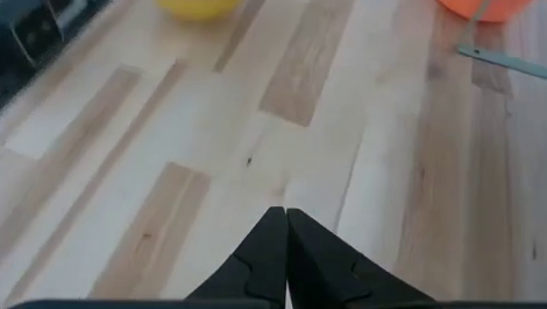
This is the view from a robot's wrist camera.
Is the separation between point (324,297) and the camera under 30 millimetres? No
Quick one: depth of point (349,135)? 316 millimetres
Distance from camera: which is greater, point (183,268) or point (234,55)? Point (234,55)
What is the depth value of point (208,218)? 258 millimetres
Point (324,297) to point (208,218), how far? 198 millimetres
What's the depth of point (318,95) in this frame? 337 millimetres
